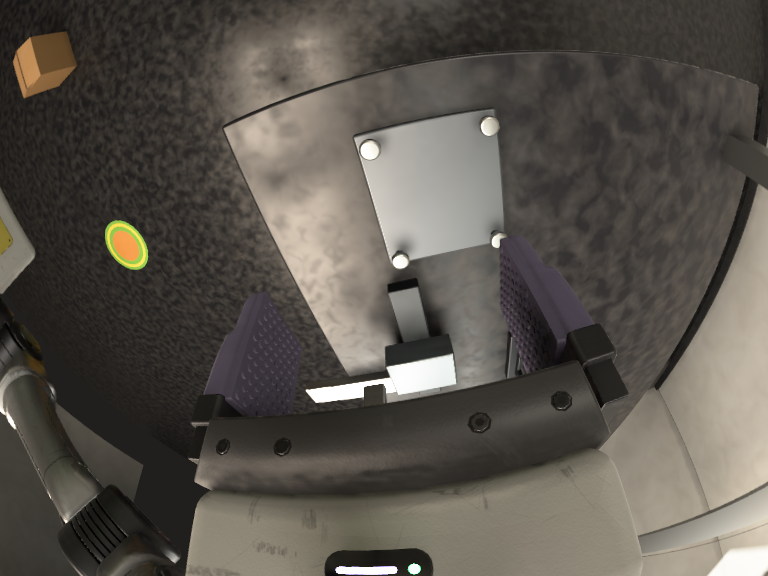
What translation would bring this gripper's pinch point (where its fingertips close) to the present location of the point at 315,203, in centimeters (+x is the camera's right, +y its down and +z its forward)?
(-9.5, -12.0, 28.3)

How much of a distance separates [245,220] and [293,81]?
0.71 metres

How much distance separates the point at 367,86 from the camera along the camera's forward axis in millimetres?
318

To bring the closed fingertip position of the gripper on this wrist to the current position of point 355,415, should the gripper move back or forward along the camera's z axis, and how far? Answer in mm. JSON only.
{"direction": "back", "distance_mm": 66}

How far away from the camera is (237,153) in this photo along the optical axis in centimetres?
35.9

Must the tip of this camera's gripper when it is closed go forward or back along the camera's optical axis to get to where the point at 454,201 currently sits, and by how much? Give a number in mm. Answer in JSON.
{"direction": "forward", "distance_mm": 276}

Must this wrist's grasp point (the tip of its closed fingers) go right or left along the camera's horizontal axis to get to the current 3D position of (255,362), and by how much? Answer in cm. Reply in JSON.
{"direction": "left", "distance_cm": 4.7}

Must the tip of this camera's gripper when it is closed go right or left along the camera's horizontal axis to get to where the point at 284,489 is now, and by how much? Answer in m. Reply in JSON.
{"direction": "left", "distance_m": 0.023}

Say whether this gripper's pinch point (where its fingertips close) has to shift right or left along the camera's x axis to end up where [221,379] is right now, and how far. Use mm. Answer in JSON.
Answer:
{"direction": "left", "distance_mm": 55}

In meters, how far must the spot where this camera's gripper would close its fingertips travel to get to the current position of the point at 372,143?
0.26

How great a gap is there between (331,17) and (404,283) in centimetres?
111.7

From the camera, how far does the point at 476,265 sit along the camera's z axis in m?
0.49

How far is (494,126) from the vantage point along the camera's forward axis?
32.0 centimetres

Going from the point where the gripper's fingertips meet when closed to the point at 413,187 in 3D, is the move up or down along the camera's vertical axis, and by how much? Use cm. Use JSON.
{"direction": "up", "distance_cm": 13.4}

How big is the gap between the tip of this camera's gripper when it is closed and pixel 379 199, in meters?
0.30

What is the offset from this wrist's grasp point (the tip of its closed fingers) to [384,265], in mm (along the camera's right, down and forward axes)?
(-1, -40, 355)

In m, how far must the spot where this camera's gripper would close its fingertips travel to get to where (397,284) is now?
0.37

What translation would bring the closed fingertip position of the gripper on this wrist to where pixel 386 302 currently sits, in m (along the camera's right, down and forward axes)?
(0.002, 0.020, 0.405)

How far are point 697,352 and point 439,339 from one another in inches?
148.69

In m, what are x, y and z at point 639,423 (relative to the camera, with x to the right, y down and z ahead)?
(3.225, 1.710, 2.821)
